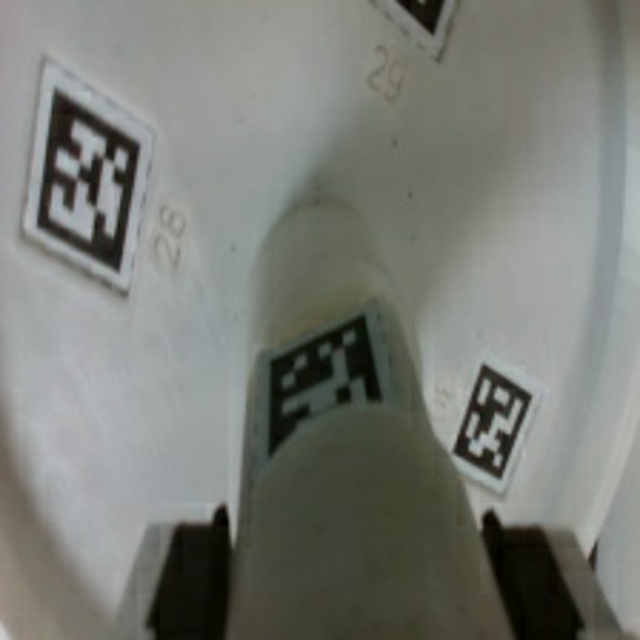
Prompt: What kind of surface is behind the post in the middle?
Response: It is a smooth, whitish, round surface with a few small dark specks.

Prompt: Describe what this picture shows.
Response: A blurry close-up looks past a pale rounded post with dark gripper parts on either side, toward a whitish round surface carrying square black-and-white markers and faint numbers.

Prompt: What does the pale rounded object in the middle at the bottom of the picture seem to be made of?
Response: Probably smooth plastic

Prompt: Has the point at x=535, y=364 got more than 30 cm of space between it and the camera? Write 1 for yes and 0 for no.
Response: 0

